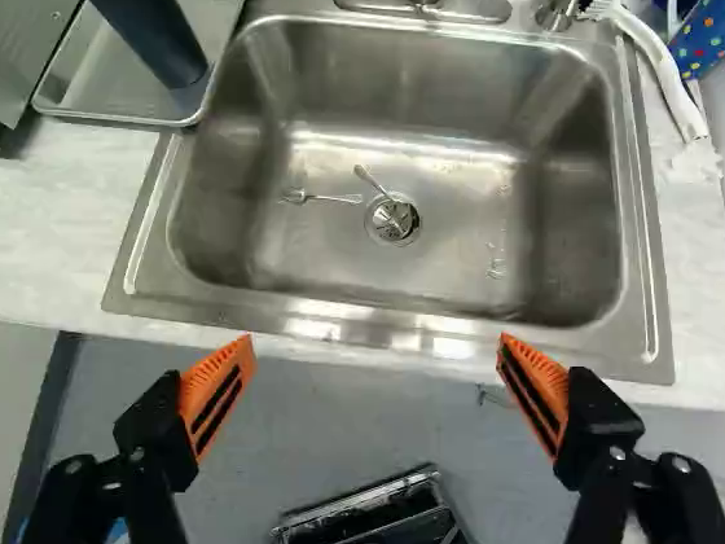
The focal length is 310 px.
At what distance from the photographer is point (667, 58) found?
1.254ft

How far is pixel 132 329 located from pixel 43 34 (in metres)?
0.407

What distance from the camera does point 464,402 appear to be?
1.139 m

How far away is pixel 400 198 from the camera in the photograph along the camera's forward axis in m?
0.607

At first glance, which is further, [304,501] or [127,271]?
[304,501]

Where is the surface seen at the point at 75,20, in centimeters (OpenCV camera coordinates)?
(-40.5, -35.5, 42.6)

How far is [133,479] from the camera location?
0.323 feet

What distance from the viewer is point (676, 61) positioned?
1.251 feet

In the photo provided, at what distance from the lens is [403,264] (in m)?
0.574

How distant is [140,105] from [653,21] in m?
0.731

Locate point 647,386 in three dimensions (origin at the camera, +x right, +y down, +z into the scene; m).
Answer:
(0.304, 0.122, 0.315)

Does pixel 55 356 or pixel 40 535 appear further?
pixel 55 356

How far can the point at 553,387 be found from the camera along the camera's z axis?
12.7cm

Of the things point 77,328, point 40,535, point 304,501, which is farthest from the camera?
point 304,501

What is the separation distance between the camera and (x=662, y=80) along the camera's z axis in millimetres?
388

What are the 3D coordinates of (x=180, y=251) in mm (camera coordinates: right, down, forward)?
(-220, -25, 380)

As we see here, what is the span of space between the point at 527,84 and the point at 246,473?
1354mm

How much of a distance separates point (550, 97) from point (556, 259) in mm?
259

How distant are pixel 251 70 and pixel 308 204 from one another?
0.229 metres

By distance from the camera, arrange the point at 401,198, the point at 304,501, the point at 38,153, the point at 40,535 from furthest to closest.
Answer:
the point at 304,501 > the point at 401,198 > the point at 38,153 > the point at 40,535

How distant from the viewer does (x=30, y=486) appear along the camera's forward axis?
1066 mm

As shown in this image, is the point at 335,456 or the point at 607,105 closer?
the point at 607,105

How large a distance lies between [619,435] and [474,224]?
1.702ft
